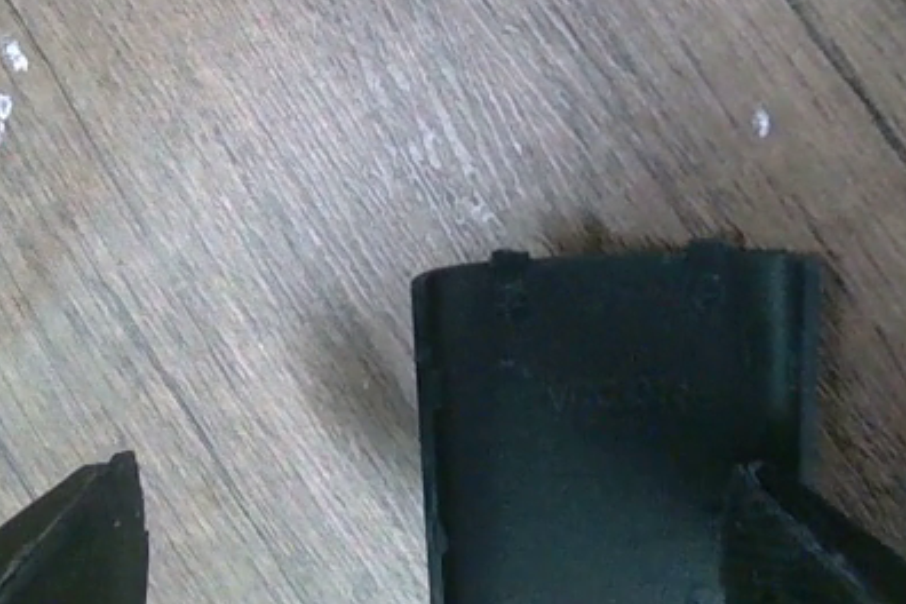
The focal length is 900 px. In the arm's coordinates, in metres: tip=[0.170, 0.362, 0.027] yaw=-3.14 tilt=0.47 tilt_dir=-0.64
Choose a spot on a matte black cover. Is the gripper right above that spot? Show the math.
Matte black cover: at (600, 392)
Spot straight below the gripper: (482, 503)
Gap right in the picture ≈ 0.012 m
Gap up in the picture ≈ 0.014 m
Picture right, in the arm's axes = (cos(yaw), sin(yaw)) = (cos(-3.14), sin(-3.14)) = (-1.000, -0.002)
Picture up, in the arm's axes = (-sin(yaw), cos(yaw)) = (0.002, -1.000)
Move = gap right × picture right + gap up × picture up = 0.012 × (-1.000, -0.002) + 0.014 × (0.002, -1.000) = (-0.012, -0.014) m
New position = tip + move = (0.170, 0.362) + (-0.012, -0.014) = (0.158, 0.348) m
Distance to move = √((-0.012)² + (-0.014)²) = 0.018 m
Lined up (within 0.02 m)? 0.018 < 0.02, so yes
